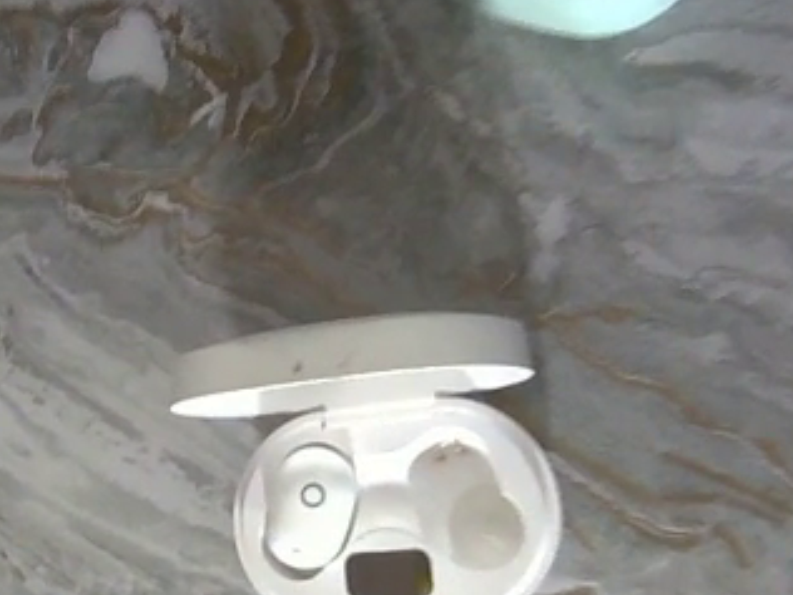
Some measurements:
### Would it be a mistake to say the earbud seen at x=314, y=483 is bigger than the charging case seen at x=455, y=533?
yes

### Would the gripper need to open less wide for the earbud seen at x=314, y=483 than for the charging case seen at x=455, y=533?
yes

